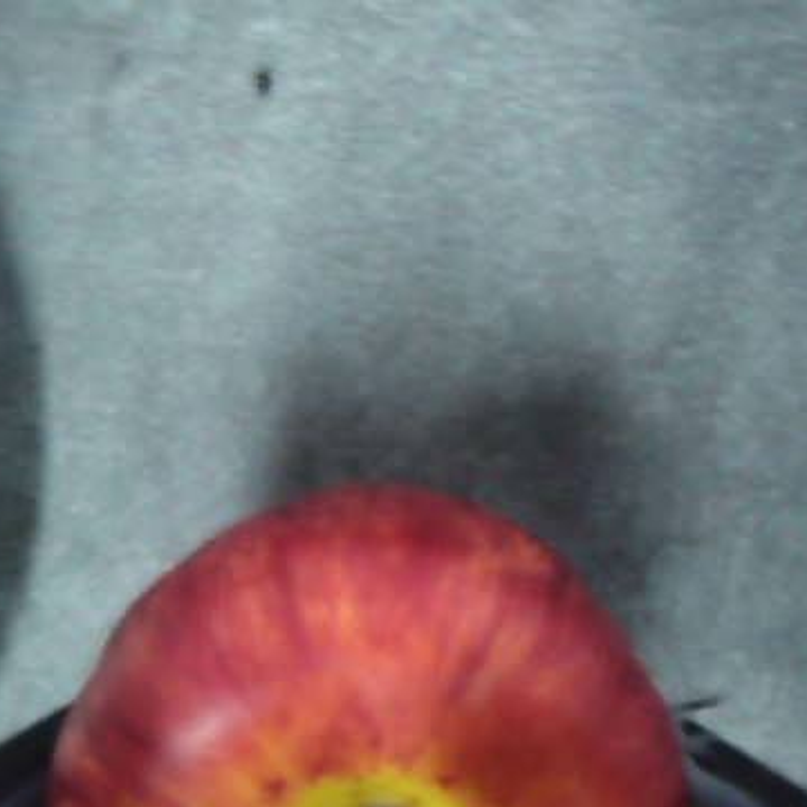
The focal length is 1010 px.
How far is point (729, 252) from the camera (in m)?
0.151
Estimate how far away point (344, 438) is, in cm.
16.1
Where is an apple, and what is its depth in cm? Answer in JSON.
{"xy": [366, 756], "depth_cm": 9.1}
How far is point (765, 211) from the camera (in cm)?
15.0
